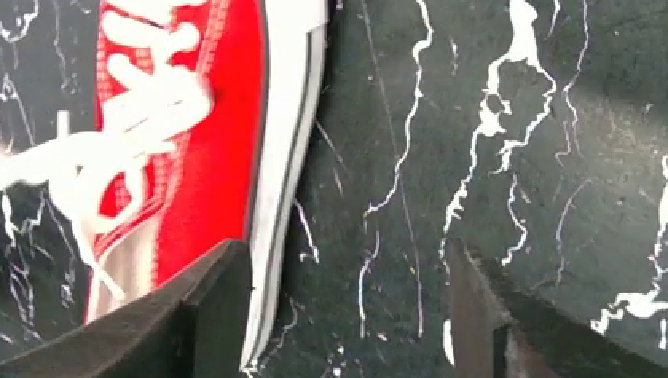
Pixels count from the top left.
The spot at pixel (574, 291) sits 9.5 in from the camera.
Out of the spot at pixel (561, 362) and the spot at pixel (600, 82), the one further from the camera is the spot at pixel (600, 82).
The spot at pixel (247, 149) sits 10.0 in from the camera.
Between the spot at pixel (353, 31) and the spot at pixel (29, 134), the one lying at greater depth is the spot at pixel (29, 134).
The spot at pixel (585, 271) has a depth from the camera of 9.3 in.
